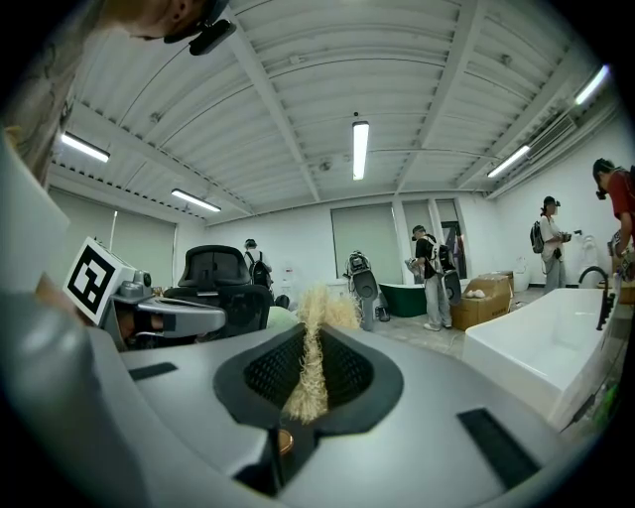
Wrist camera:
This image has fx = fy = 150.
> The scrubber seen at (309, 382) — depth? Round it.
Approx. 0.1 m.
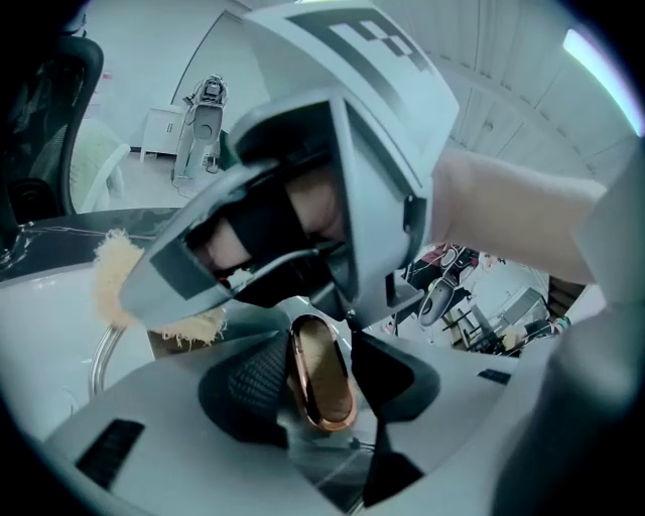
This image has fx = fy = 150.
> The surface at (222, 151) — depth? Round it.
Approx. 2.1 m.
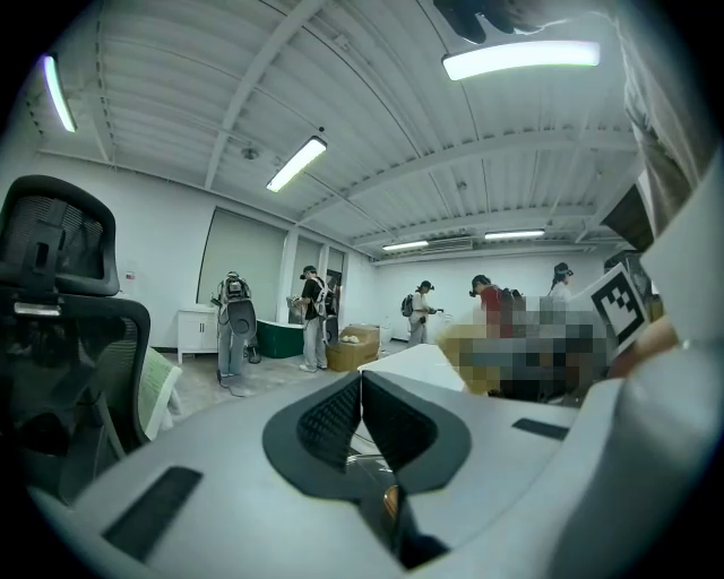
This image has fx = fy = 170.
> The surface at (256, 368) — depth? Round it.
Approx. 2.2 m.
